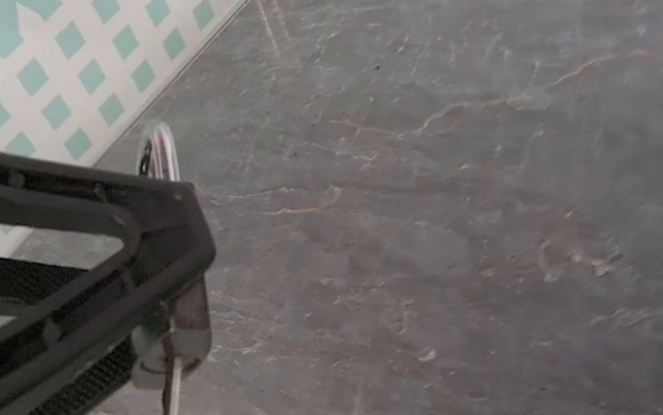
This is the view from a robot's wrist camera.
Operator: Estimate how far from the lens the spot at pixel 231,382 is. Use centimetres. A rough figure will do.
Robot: 39
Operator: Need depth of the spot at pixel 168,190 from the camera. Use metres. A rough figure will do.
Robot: 0.10
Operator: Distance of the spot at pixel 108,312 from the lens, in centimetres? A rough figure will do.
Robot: 8
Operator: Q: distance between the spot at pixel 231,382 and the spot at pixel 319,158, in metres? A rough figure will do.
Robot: 0.20
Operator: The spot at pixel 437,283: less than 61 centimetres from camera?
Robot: yes
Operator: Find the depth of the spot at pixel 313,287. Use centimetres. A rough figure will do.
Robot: 43
